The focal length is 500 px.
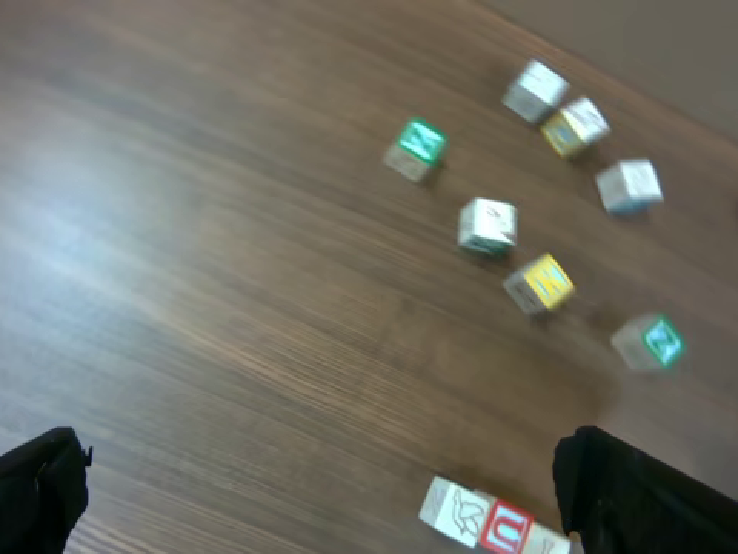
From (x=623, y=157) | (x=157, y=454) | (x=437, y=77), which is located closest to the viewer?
(x=157, y=454)

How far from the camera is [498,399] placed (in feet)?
1.230

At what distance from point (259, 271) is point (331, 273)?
0.172 ft

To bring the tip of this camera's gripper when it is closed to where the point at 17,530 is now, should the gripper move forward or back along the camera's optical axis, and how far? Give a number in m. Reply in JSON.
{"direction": "back", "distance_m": 0.021}

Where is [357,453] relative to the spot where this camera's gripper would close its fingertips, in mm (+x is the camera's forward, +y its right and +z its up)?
(245, 1, -86)

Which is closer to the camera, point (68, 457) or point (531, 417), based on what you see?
point (68, 457)

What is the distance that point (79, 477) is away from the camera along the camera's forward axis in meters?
0.091

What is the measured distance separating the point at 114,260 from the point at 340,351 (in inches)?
6.62

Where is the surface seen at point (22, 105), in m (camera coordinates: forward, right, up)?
(0.336, -0.249, 0.123)

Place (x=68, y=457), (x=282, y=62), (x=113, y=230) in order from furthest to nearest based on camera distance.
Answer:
(x=282, y=62) → (x=113, y=230) → (x=68, y=457)

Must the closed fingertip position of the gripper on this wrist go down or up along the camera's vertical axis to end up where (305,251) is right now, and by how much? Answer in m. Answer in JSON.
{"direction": "up", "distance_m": 0.053}

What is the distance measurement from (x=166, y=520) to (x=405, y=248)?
0.247 metres

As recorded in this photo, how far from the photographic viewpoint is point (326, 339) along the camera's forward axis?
1.156ft

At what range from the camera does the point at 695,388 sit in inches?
16.54

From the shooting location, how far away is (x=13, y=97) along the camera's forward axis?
0.335 m

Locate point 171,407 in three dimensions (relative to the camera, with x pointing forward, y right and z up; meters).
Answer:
(0.315, -0.129, -0.085)

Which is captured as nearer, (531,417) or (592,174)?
(531,417)

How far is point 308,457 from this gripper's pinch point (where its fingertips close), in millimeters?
253

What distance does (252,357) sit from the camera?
1.103ft

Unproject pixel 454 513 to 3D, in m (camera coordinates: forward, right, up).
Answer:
(0.322, 0.054, -0.151)

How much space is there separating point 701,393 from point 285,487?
1.113ft

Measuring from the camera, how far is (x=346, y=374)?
1.149 feet

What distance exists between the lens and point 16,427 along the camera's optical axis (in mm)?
290

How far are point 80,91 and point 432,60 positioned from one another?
0.283m

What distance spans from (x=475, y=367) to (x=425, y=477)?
87 millimetres

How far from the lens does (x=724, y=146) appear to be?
490 mm

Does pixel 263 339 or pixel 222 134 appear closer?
pixel 263 339
